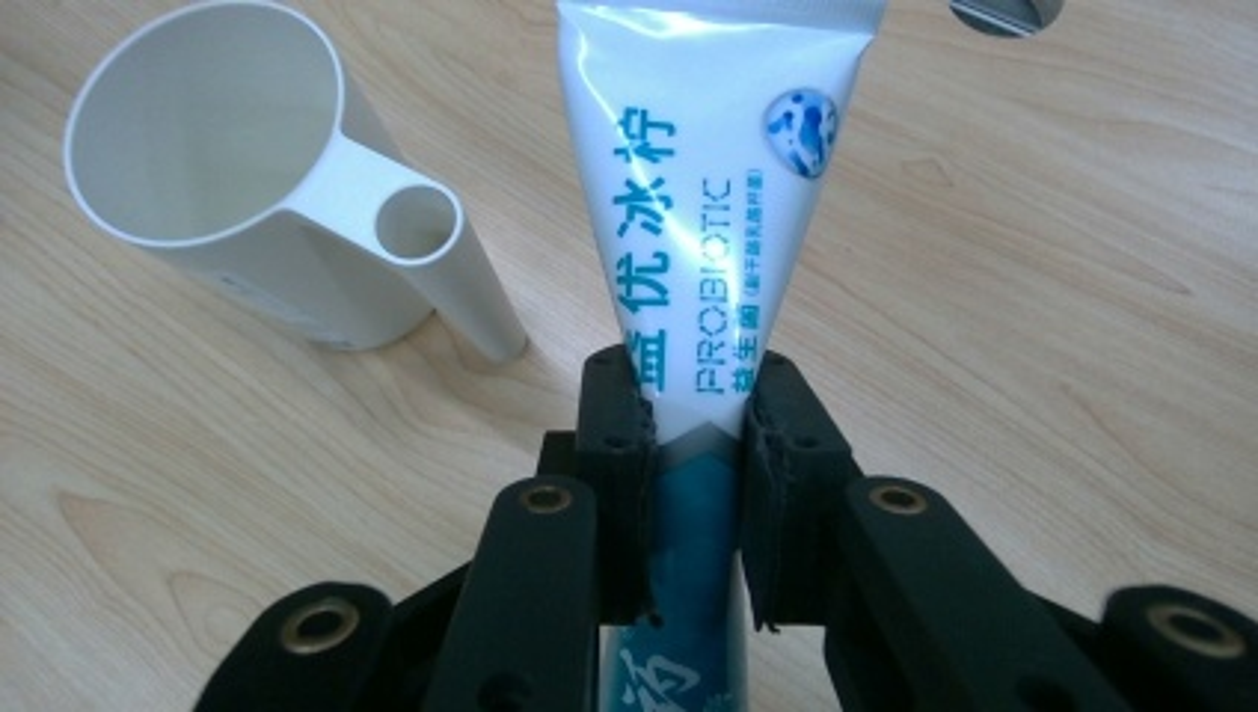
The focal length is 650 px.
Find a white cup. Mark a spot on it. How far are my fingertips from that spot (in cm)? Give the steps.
Where the fingertips would meet: pixel (678, 405), depth ≈ 11.2 cm
White cup: pixel (238, 170), depth ≈ 21.5 cm
Ahead = object depth - fingertip depth = 21.5 - 11.2 = 10.3 cm
Right of the fingertips ≈ -13.9 cm
Down from the fingertips ≈ -7.1 cm
Distance = √(ahead² + right² + down²) = √(10.3² + (-13.9)² + (-7.1)²) = 18.7 cm
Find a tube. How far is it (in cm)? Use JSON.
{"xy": [704, 81], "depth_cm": 7.9}
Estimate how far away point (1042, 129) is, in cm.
25.6
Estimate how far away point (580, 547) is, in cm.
6.4
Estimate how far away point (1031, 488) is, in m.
0.22
